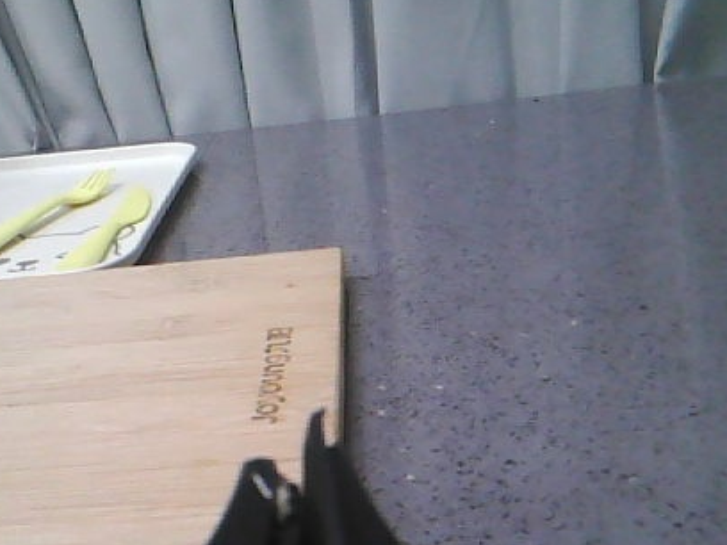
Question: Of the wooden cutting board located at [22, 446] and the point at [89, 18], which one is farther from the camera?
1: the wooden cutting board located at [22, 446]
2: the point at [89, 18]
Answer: 2

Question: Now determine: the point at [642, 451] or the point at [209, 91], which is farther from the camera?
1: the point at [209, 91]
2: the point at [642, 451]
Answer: 1

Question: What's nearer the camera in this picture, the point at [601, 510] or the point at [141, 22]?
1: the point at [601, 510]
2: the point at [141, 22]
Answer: 1

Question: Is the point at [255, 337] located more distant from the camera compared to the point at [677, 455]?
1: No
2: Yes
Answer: 2

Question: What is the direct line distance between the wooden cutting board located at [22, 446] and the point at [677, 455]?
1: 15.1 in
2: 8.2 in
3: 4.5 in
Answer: 2

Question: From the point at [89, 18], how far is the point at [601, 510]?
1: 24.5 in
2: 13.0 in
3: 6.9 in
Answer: 1

